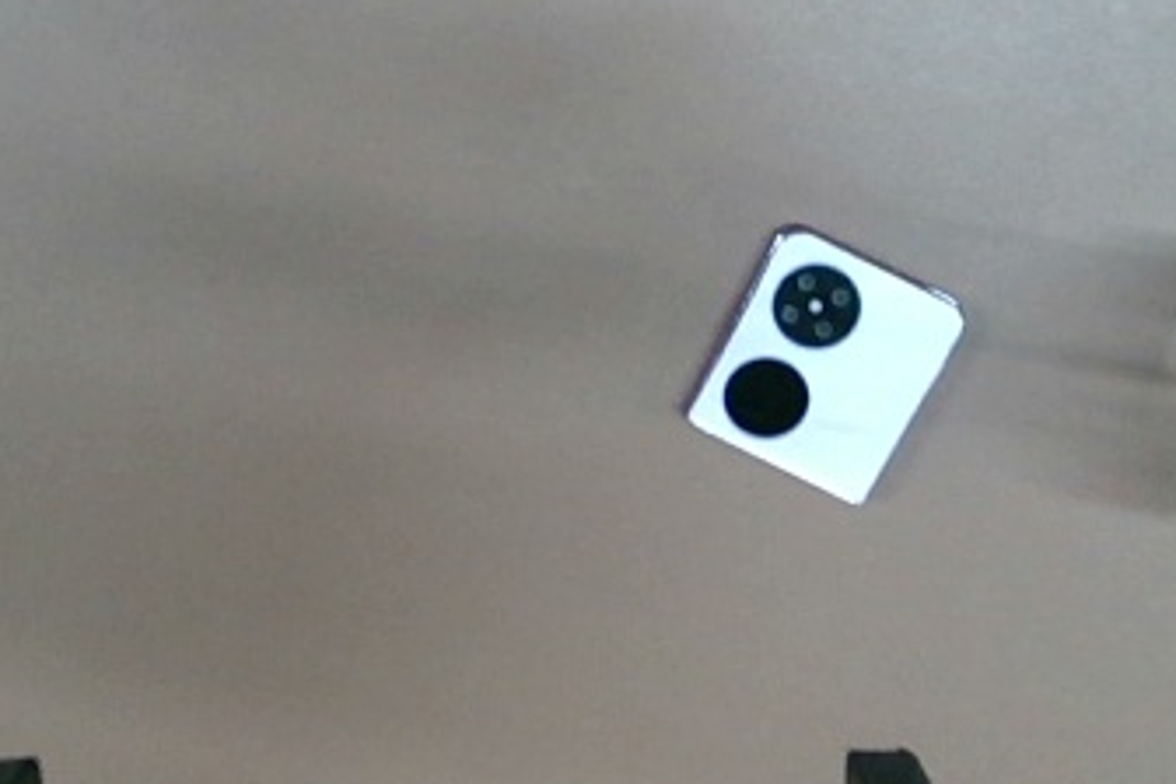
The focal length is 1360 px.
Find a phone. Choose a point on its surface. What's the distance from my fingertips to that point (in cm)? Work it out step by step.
Where the fingertips would meet: at (448, 775), depth ≈ 16.4 cm
Phone: at (834, 348), depth ≈ 51.2 cm
Ahead = object depth − fingertip depth = 51.2 − 16.4 = 34.8 cm
Right of the fingertips ≈ 12.3 cm
Down from the fingertips ≈ -3.5 cm
Distance = √(ahead² + right² + down²) = √(34.8² + 12.3² + (-3.5)²) = 37.1 cm
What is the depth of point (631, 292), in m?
0.520
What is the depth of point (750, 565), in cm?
53.5
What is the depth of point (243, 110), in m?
0.529
